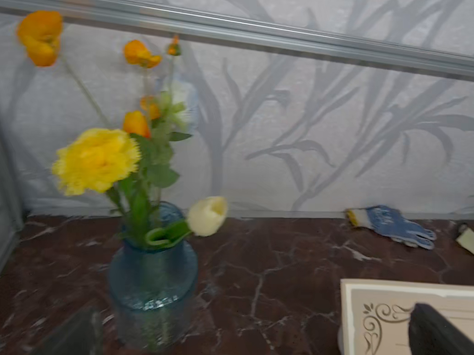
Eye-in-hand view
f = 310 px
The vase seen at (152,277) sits 34.4 cm from the gripper's fingertips.
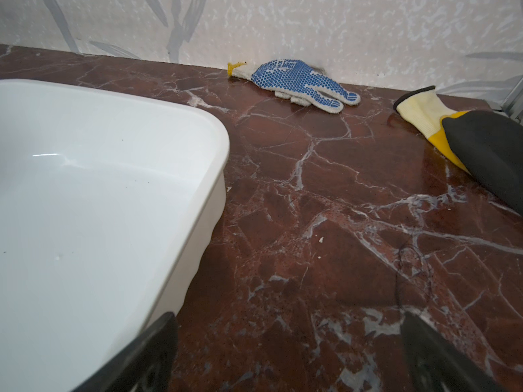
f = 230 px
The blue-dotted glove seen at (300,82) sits 31.8 cm from the gripper's fingertips.
